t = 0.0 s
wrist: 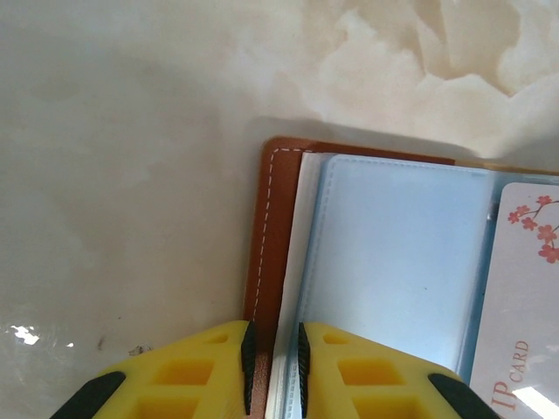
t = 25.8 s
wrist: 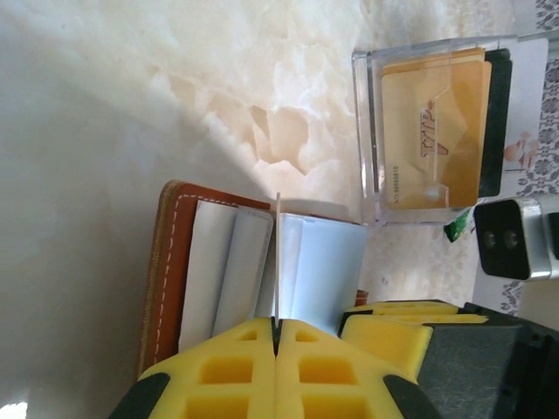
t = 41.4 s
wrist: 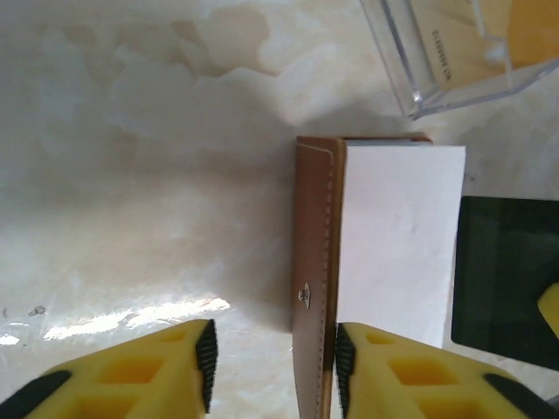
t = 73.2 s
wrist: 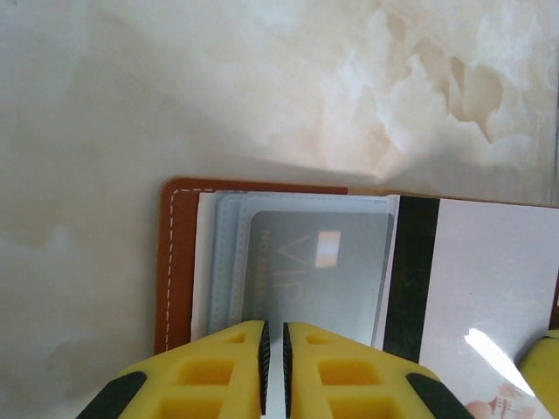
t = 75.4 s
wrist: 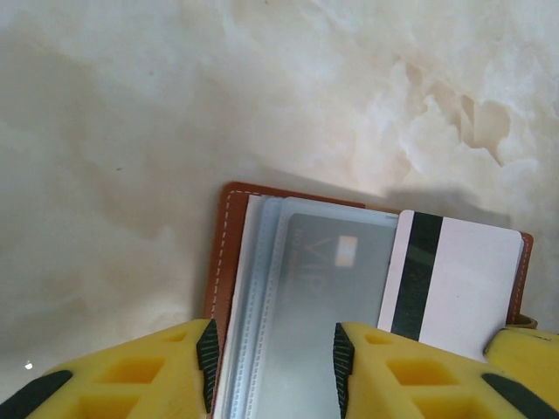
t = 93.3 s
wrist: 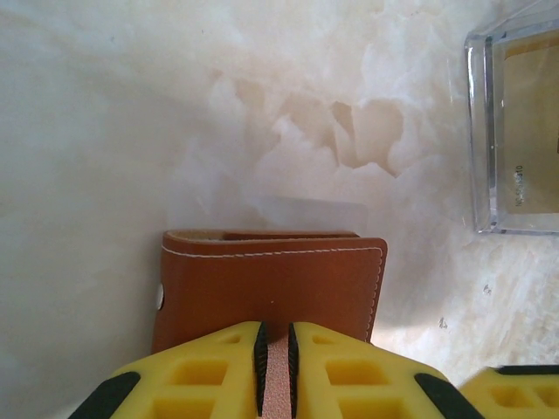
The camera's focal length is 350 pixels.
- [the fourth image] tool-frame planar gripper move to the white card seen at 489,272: Right by 7.0 cm, up by 0.5 cm
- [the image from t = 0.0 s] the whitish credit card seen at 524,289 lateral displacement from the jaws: Right by 7.3 cm
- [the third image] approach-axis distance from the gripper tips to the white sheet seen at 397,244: 5.4 cm
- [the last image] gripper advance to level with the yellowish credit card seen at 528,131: 10.0 cm
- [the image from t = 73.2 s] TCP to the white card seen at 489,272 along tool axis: 2.3 cm
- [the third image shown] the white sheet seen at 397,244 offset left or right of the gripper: Right by 5.1 cm
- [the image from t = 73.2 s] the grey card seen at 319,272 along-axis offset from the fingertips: 1.4 cm
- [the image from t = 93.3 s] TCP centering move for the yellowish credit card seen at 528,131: Right by 12.4 cm, up by 3.4 cm
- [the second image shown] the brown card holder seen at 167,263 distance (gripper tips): 3.8 cm
